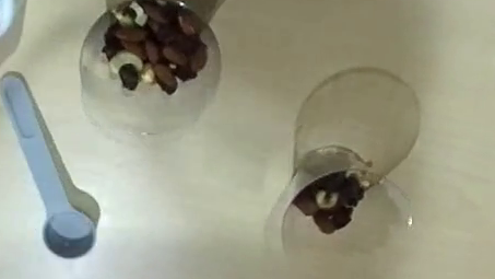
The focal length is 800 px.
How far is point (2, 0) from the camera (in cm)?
47.1
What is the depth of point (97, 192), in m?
0.61
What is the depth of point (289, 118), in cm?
58.1
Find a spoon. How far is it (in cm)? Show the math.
Position in the image: (36, 147)
Endpoints: (22, 78), (77, 257)
Size in pixels = sqrt((77 - 22)^2 + (257 - 78)^2) = 187 px
Real size: about 14.2 cm
Depth = focal length * real size / size in pixels = 800 * 14.2 / 187 = 60.7 cm
